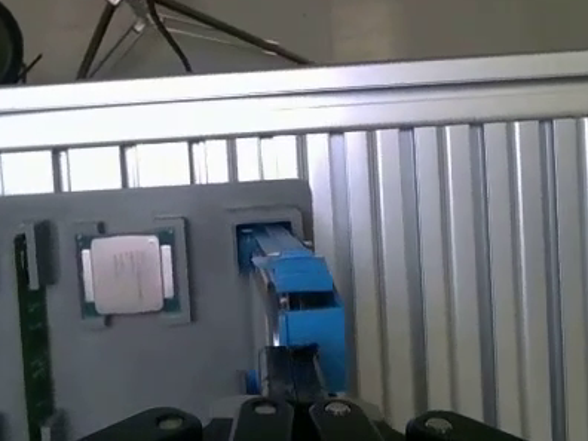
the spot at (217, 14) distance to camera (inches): 43.0
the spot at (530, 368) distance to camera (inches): 13.9
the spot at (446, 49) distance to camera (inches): 45.1
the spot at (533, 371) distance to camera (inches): 14.0
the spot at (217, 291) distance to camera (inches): 13.0
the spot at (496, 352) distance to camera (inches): 13.9
